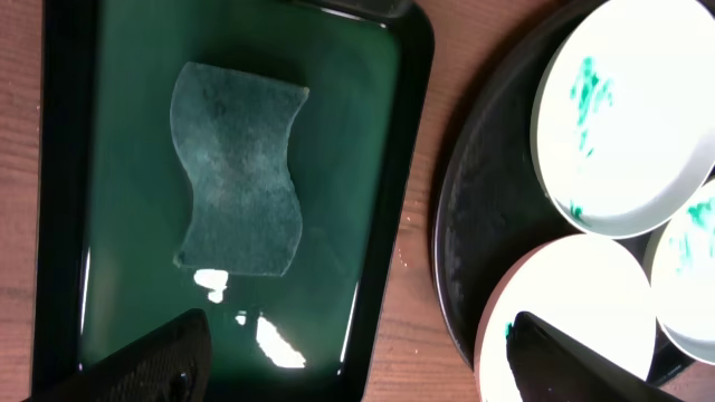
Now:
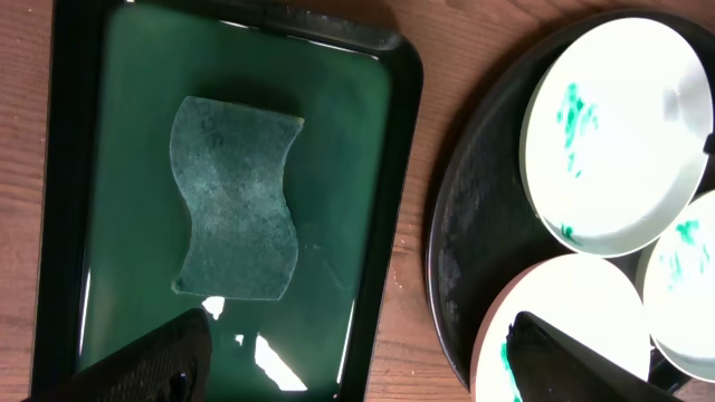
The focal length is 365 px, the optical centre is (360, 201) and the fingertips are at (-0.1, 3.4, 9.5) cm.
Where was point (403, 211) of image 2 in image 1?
[410, 188]
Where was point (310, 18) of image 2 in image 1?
out of view
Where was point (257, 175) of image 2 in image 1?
[260, 146]
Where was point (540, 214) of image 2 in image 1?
[549, 194]
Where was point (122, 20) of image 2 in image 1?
out of view
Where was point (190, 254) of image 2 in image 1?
[192, 227]
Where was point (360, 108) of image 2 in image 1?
[367, 80]
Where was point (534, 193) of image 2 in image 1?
[544, 172]
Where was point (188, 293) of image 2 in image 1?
[190, 266]
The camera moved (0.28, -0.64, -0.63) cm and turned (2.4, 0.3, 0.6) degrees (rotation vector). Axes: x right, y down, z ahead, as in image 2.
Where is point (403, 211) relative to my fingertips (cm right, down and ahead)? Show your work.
In image 1: (410, 188)
Lens distortion: small
Without the rotation = (410, 188) rotated by (-2.4, -0.3, -0.6) degrees = (408, 203)
Shift in y = 203 − 211 = -8 px, too small to triangulate
Depth ≈ 27.1 cm
Right of the camera = (x − centre x) × depth ÷ focal length = (403 − 360) × 27.1 ÷ 365 = 3.2 cm
Down from the camera = (y − centre y) × depth ÷ focal length = (211 − 201) × 27.1 ÷ 365 = 0.7 cm
Offset = (right, down, depth) − fingertips = (3.2, 0.7, 27.1) − (-0.1, 3.4, 9.5) = (3.3, -2.7, 17.6) cm
Between the fingers? no
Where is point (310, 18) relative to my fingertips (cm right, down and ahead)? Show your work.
In image 1: out of view, so can't triangulate
Depth ≈ 21.9 cm
Right of the camera ≈ -3.1 cm
Down from the camera ≈ -11.1 cm
Offset = (right, down, depth) − fingertips = (-3.1, -11.1, 21.9) − (-0.1, 3.4, 9.5) = (-3.0, -14.5, 12.4) cm
Between the fingers? no
